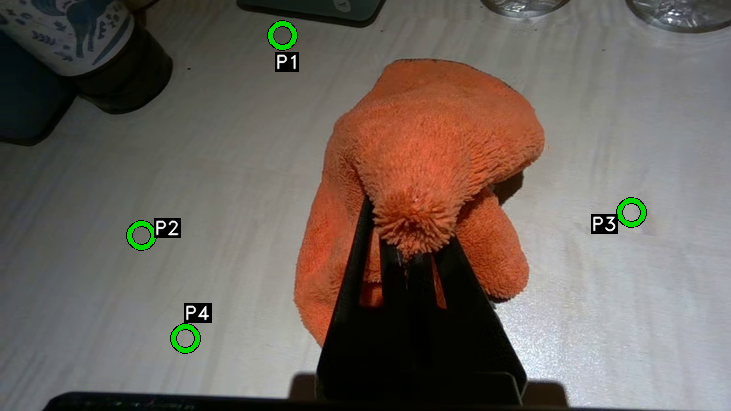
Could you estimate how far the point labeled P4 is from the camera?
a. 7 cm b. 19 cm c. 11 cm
b. 19 cm
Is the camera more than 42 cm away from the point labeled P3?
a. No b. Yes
a. No
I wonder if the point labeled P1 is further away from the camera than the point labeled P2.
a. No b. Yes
b. Yes
